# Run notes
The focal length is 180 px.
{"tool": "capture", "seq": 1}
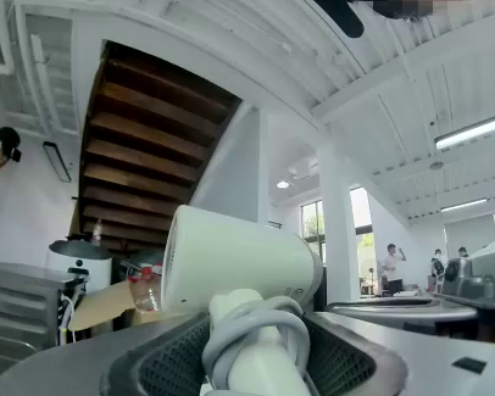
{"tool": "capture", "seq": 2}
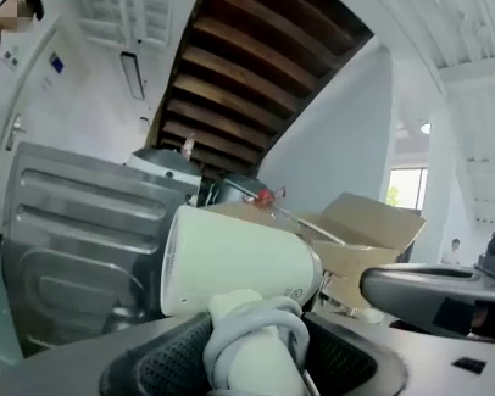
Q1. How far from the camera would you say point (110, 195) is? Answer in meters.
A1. 0.40 m

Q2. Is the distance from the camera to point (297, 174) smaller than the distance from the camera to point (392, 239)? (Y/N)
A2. N

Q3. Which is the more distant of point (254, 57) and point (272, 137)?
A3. point (272, 137)

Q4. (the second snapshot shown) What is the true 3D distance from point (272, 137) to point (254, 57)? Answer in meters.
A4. 0.89 m

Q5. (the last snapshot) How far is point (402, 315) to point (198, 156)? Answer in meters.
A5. 2.41 m

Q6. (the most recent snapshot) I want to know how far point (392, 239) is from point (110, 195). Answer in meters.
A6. 1.06 m

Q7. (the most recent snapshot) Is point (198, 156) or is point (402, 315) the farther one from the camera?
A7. point (198, 156)

